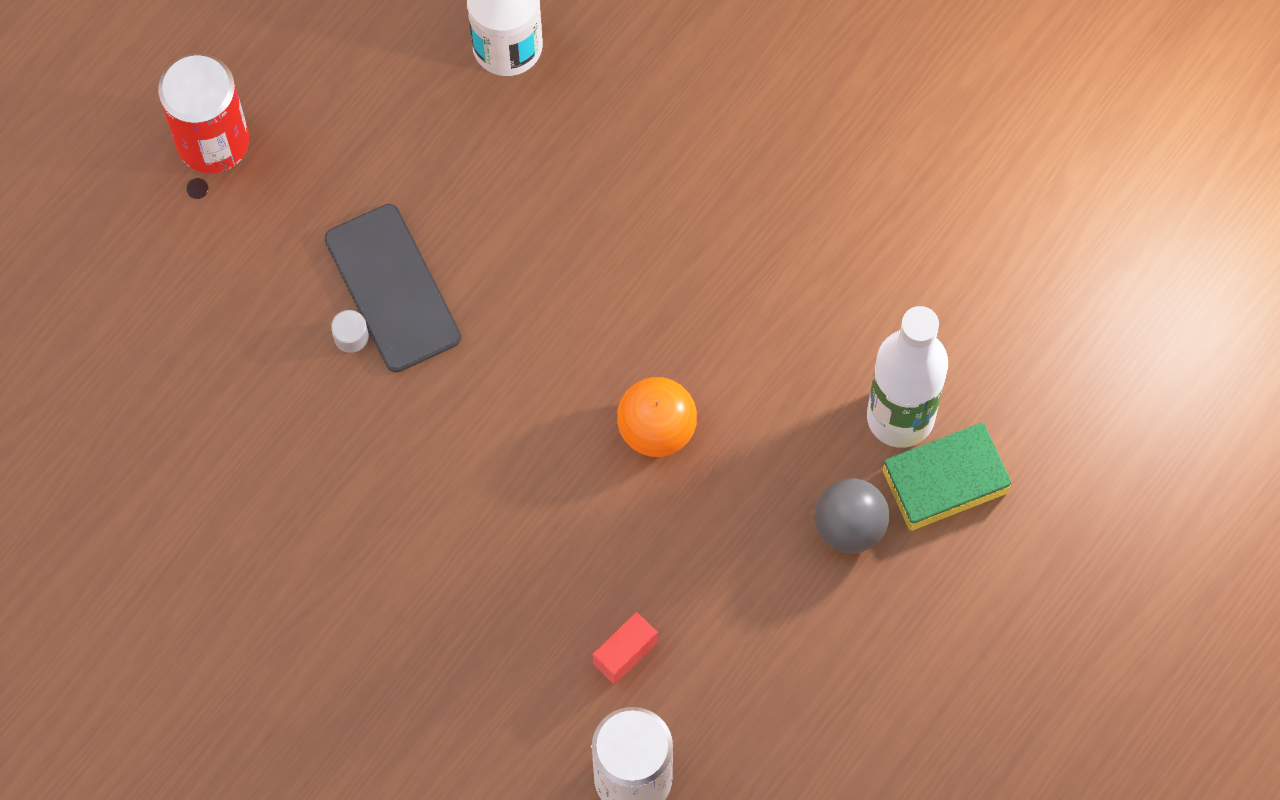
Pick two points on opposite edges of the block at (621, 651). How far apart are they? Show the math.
Physical span ≈ 5.7 cm
Edge pixels: (601, 671), (649, 625)
Span in pixels = √((649 − 601)² + (671 − 625)²) = 66 px
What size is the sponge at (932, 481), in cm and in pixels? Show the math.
Physical span ≈ 9.8 cm
Edge pixels: (894, 496), (998, 456)
Span in pixels = √((998 − 894)² + (496 − 456)²) = 111 px
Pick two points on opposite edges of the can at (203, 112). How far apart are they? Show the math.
Physical span ≈ 6.4 cm
Edge pixels: (168, 123), (239, 103)
Span in pixels = √((239 − 168)² + (123 − 103)²) = 74 px
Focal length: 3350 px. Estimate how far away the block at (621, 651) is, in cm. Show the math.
Depth = focal length × physical span ÷ span in pixels = 3350 × 5.7 ÷ 66 = 289.3 cm
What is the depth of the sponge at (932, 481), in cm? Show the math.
Depth = focal length × physical span ÷ span in pixels = 3350 × 9.8 ÷ 111 = 295.8 cm
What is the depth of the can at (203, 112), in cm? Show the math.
Depth = focal length × physical span ÷ span in pixels = 3350 × 6.4 ÷ 74 = 289.7 cm
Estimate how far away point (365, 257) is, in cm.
298.6
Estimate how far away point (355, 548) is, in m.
2.906
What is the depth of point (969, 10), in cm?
307.1
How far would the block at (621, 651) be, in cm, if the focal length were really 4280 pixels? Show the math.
Depth = focal length × physical span ÷ span in pixels = 4280 × 5.7 ÷ 66 = 369.6 cm
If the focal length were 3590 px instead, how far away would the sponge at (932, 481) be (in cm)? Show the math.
Depth = focal length × physical span ÷ span in pixels = 3590 × 9.8 ÷ 111 = 317.0 cm
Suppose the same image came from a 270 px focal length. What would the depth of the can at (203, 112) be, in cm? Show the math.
Depth = focal length × physical span ÷ span in pixels = 270 × 6.4 ÷ 74 = 23.4 cm
